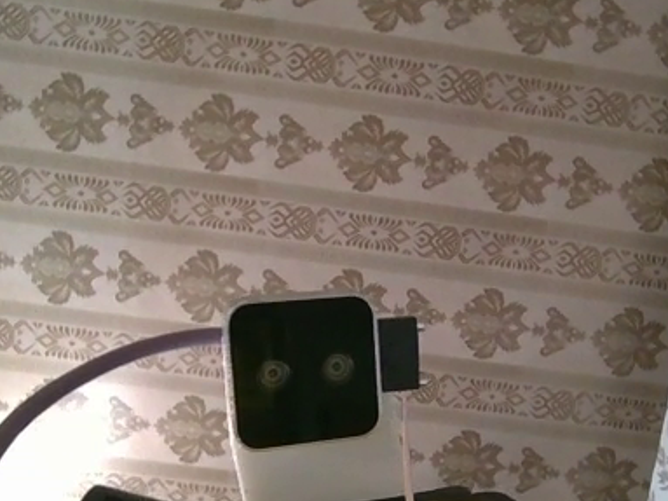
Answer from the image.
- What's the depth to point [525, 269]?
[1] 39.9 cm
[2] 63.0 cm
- [2] 63.0 cm
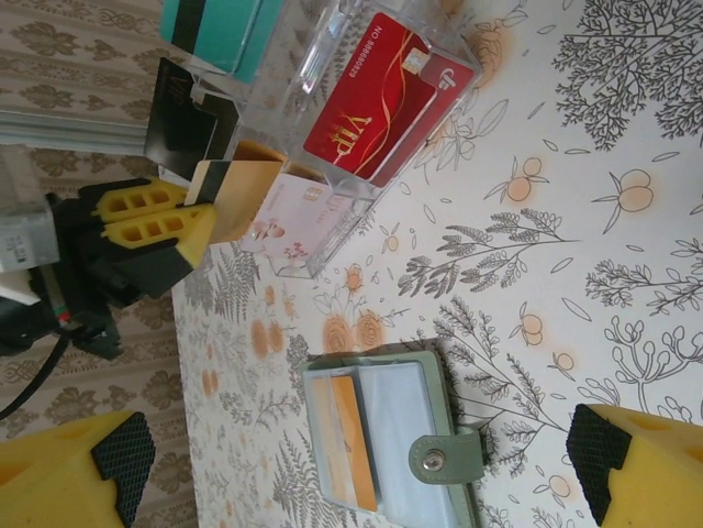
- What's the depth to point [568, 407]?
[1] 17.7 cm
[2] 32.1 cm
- [1] 17.7 cm
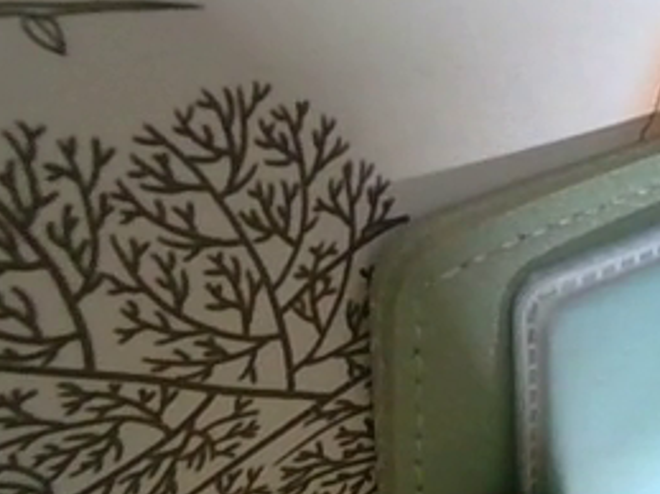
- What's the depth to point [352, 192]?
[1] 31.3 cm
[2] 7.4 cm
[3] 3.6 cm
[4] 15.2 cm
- [2] 7.4 cm
